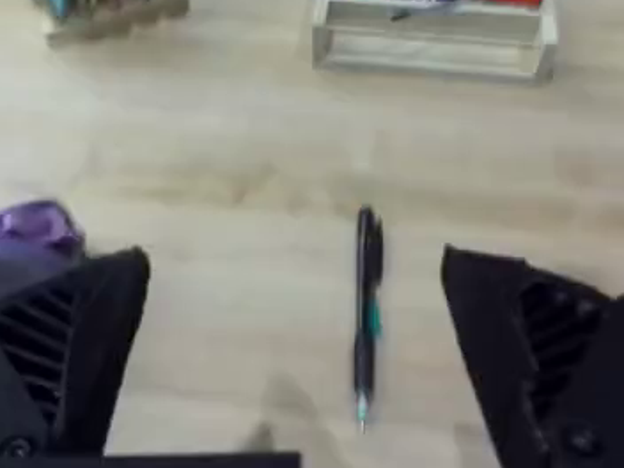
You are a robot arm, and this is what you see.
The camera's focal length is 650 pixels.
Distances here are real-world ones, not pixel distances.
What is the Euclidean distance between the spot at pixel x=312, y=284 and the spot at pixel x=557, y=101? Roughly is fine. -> 25 cm
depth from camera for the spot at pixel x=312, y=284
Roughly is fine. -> 40 cm
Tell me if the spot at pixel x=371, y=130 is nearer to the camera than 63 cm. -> yes
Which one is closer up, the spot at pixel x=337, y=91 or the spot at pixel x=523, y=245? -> the spot at pixel x=523, y=245
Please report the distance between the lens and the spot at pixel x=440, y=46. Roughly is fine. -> 52 cm
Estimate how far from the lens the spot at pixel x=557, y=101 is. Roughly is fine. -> 50 cm
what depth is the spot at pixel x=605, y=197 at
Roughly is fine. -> 44 cm
